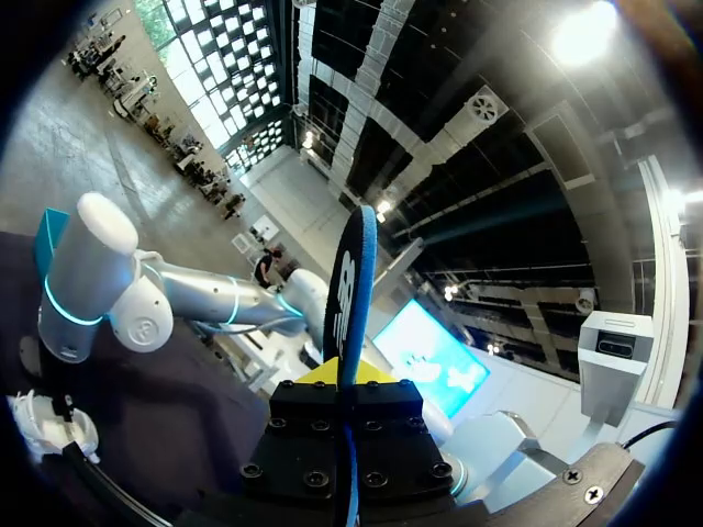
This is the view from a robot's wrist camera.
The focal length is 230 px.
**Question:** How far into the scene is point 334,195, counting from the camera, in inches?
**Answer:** Around 339.3 in.

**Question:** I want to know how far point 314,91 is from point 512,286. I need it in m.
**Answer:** Around 8.358 m.

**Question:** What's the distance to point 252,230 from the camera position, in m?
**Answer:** Around 7.385 m.

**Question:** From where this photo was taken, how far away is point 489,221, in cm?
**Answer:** Around 467.1 cm.

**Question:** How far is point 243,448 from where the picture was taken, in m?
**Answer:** Around 0.526 m.

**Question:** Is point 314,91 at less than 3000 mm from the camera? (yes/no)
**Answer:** No.

